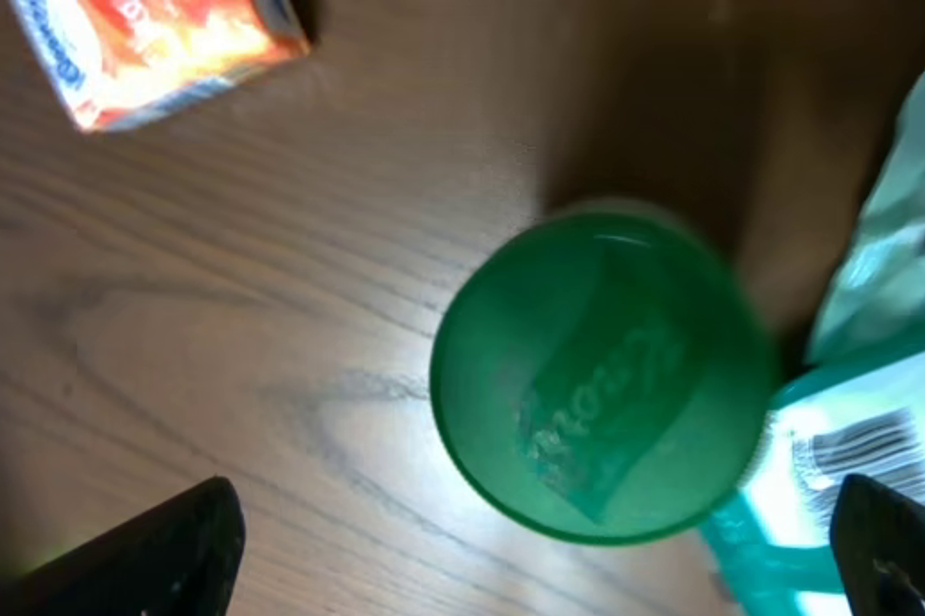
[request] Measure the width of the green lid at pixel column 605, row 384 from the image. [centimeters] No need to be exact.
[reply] 6 cm.
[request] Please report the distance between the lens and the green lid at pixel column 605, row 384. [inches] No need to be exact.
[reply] 4 in.
